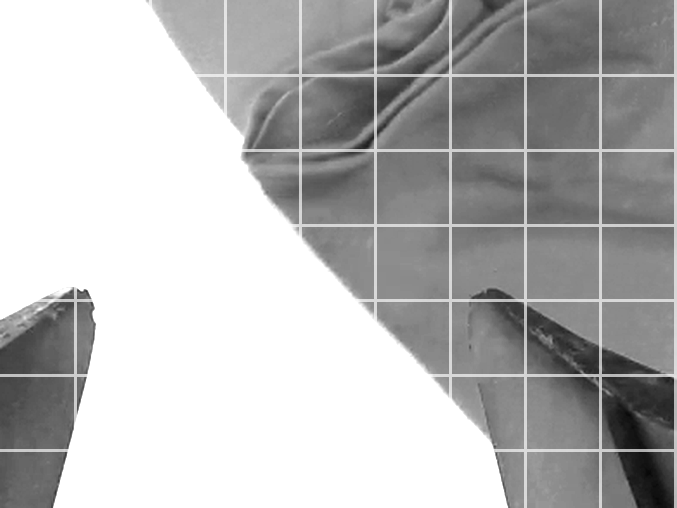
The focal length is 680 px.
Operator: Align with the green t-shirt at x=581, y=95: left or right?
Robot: right
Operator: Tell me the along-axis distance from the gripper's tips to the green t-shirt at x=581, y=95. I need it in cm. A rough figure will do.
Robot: 7cm
